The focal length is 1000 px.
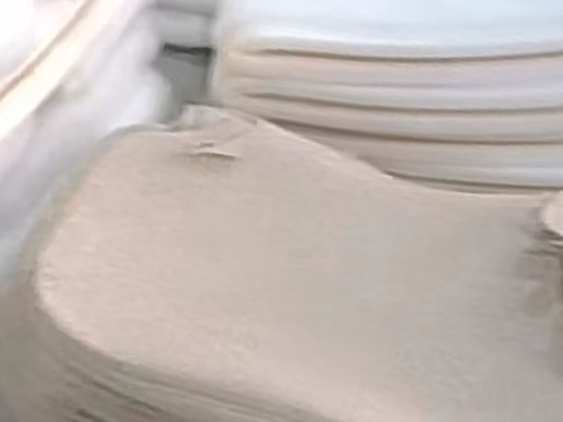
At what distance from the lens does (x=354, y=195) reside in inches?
30.90

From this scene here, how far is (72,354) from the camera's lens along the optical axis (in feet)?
2.261

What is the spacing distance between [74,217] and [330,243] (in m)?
0.194

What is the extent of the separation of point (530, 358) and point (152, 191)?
31.0 centimetres

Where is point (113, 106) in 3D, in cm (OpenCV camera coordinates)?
(-14.9, -9.2, 89.2)

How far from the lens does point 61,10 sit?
2.552 feet

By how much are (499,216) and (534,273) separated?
5.5 cm

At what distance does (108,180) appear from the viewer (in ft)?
2.549

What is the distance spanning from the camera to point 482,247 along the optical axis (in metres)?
0.737

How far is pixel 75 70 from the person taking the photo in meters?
0.829

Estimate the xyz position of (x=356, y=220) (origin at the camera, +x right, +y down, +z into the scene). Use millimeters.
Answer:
(58, 7, 773)

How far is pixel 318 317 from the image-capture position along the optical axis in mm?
724

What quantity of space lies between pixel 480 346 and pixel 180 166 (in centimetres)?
27.2

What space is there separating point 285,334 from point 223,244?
94mm

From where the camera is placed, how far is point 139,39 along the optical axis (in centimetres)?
91.5

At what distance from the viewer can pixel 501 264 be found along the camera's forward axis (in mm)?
725

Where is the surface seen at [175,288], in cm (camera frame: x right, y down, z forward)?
(-7.8, 5.7, 73.5)

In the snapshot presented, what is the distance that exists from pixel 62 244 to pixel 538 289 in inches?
13.53
